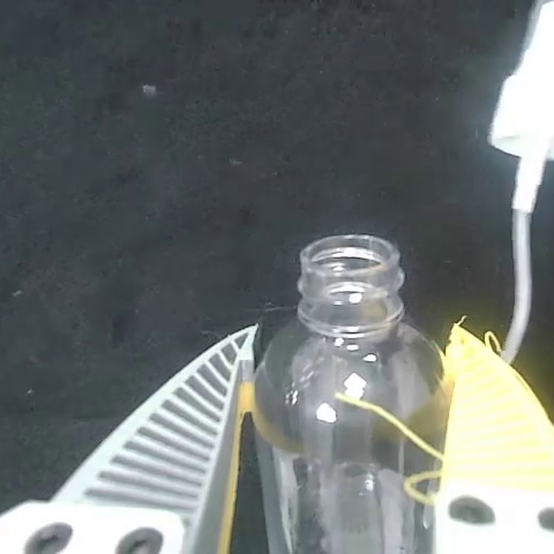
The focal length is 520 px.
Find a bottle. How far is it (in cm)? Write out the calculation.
Location: (334, 464)
Opposite edges: (255, 394), (433, 394)
Size in the image = 433 - 255 = 178 px
Physical size ≈ 3.8 cm
Depth = focal length × physical size / size in the image = 520 × 3.8 / 178 = 11.1 cm
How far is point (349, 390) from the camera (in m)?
0.105
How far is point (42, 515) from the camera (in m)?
0.071
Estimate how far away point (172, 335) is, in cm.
16.2
